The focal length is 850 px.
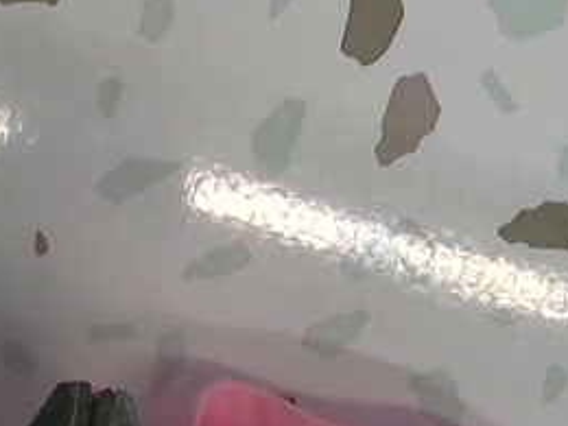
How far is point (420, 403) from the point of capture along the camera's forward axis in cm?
19.8

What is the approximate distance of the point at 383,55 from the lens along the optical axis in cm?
19.3

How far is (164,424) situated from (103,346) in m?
0.023

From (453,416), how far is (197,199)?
0.250 ft

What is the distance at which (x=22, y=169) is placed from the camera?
0.179 meters

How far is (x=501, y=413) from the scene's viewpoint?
201 mm

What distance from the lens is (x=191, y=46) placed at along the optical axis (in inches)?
7.28

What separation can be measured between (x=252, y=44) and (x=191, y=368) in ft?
0.236

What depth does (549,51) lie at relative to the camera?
0.200 m

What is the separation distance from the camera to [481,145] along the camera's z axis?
19.8cm

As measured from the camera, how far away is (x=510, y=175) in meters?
0.199

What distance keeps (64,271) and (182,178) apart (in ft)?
0.108

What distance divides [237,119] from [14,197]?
0.051 meters

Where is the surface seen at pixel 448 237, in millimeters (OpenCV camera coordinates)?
(36, 6, 197)

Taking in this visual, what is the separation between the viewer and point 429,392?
0.649 ft

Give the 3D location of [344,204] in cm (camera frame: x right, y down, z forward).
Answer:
(1.3, -0.2, 19.2)

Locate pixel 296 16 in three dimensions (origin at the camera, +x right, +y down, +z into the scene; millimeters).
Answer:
(2, -42, 189)

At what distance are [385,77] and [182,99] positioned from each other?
1.75 inches
